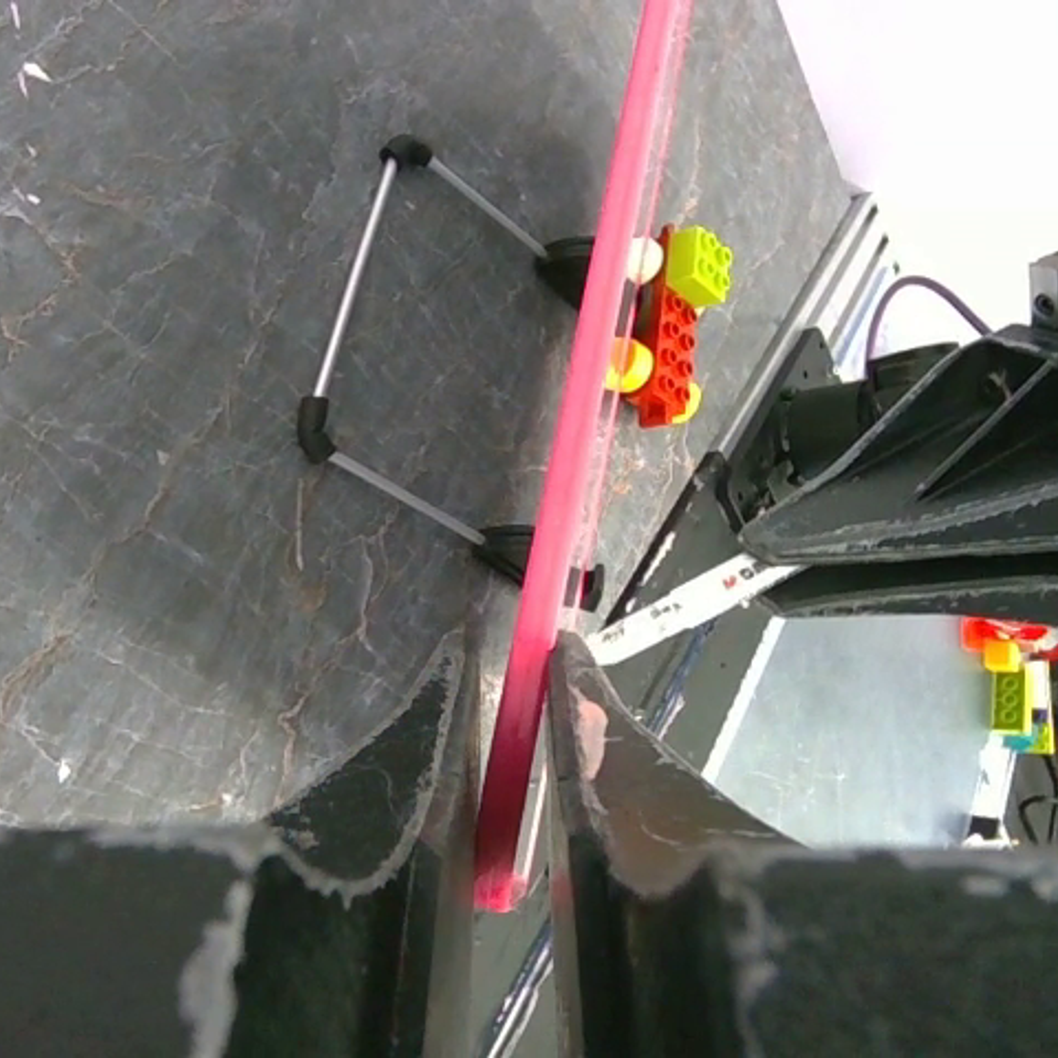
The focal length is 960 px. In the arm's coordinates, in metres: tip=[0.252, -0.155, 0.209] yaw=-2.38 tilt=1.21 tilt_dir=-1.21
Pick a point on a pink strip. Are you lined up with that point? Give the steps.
Pink strip: at (569, 505)
Going straight down, the gripper lands at: (41, 666)
Gap right in the picture ≈ -0.003 m
Gap up in the picture ≈ 0.020 m
Picture right, in the arm's axes = (cos(yaw), sin(yaw)) = (cos(-2.38), sin(-2.38)) = (-0.724, -0.690)
Picture up, in the arm's axes = (-sin(yaw), cos(yaw)) = (0.690, -0.724)
Move = gap right * picture right + gap up * picture up = -0.003 * (-0.724, -0.690) + 0.020 * (0.690, -0.724) = (0.016, -0.012) m
Goal = tip + move = (0.252, -0.155) + (0.016, -0.012) = (0.268, -0.167) m
Distance to move = sqrt(0.016^2 + (-0.012)^2) = 0.02000 m
Lined up (within 0.02 m)? 0.02000 >= 0.02, so no
